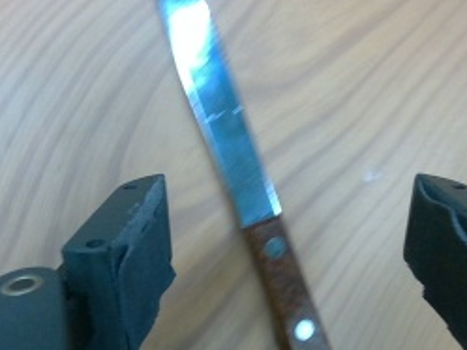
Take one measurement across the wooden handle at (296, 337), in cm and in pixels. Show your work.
Real size ≈ 1.6 cm
Endpoints: (279, 344), (323, 327)
Size in pixels = √((323 − 279)² + (344 − 327)²) = 47 px
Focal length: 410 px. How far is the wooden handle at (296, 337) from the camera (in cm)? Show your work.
Depth = focal length × real size / size in pixels = 410 × 1.6 / 47 = 14.0 cm
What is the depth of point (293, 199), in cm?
14.4
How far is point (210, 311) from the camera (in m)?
0.13
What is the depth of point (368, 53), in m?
0.16
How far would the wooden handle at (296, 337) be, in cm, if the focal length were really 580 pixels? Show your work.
Depth = focal length × real size / size in pixels = 580 × 1.6 / 47 = 19.7 cm
